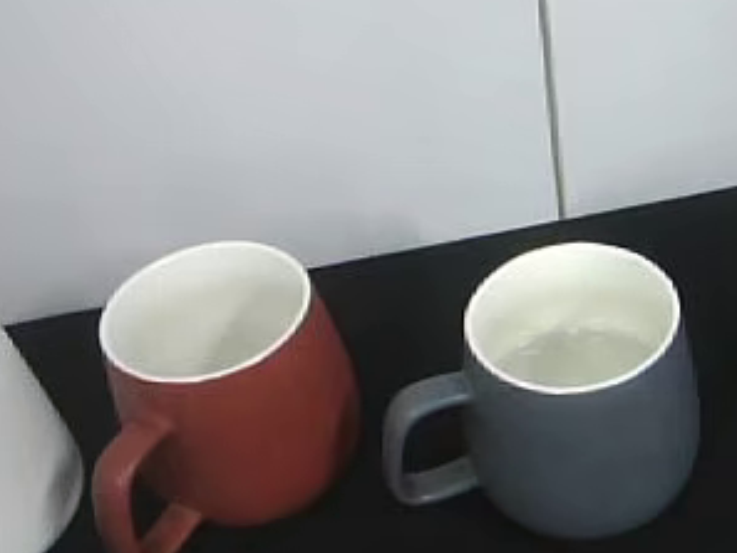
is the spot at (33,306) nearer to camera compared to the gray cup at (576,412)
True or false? false
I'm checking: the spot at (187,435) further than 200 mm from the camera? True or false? true
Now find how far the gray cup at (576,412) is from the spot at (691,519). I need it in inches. 3.2 in
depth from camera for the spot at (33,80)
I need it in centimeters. 55.7 cm
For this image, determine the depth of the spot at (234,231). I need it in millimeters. 611 mm
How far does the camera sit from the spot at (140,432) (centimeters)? 45.2 cm
